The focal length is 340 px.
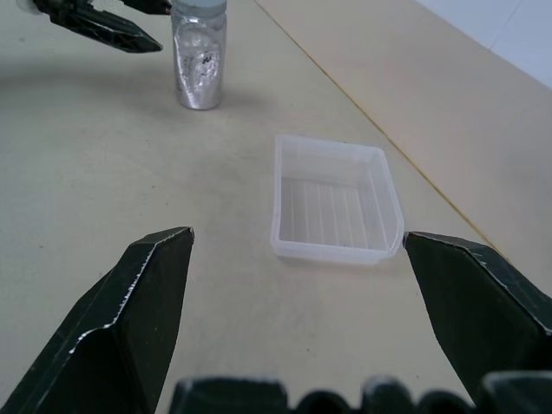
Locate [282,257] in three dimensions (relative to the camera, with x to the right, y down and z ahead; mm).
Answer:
(5, 40, 273)

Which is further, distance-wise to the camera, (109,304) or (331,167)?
(331,167)

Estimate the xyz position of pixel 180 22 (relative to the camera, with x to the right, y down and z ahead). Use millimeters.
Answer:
(-82, -161, 294)

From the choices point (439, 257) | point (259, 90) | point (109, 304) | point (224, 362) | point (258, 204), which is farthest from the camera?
point (259, 90)

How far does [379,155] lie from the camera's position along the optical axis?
1.044 feet

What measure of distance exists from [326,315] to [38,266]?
205 mm

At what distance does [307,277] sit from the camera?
26.5cm

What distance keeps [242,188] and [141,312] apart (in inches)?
9.84

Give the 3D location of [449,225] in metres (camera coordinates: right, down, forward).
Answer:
(0.165, 0.017, 0.325)

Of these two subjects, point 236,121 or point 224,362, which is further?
point 236,121

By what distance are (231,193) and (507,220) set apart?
0.276 metres

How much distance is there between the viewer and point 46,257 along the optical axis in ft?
0.786

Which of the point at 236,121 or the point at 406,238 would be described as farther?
the point at 236,121

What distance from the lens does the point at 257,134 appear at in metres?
0.363

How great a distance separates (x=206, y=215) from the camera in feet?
0.936

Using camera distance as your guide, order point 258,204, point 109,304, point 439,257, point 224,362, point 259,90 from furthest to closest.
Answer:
point 259,90
point 258,204
point 224,362
point 439,257
point 109,304

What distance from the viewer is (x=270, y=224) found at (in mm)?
292

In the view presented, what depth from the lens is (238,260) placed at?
0.264 metres

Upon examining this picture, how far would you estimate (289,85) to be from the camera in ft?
1.425

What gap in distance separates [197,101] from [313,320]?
0.826ft

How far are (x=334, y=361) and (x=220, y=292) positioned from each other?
9.0 centimetres

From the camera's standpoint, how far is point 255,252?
0.272m

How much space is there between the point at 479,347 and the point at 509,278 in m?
0.016
